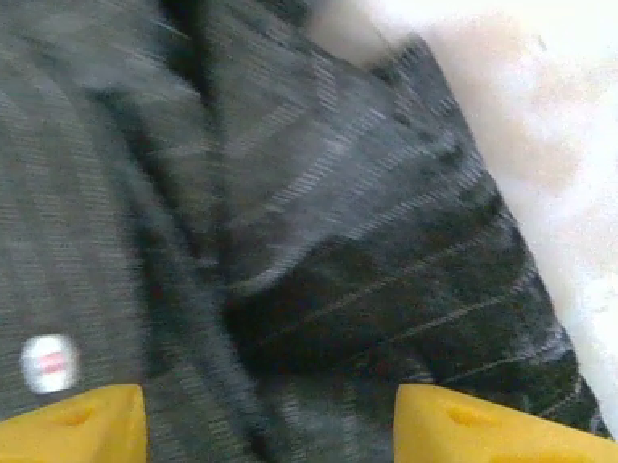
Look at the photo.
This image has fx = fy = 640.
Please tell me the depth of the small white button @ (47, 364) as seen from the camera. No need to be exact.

Its depth is about 12 cm.

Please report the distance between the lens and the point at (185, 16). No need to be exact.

About 11 cm.

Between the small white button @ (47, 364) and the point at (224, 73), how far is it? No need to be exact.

Roughly 7 cm.

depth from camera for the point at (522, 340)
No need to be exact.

12 cm from the camera.

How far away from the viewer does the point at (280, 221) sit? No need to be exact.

It's about 12 cm away.

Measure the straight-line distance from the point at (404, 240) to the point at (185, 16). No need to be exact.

Best guess: 6 cm.

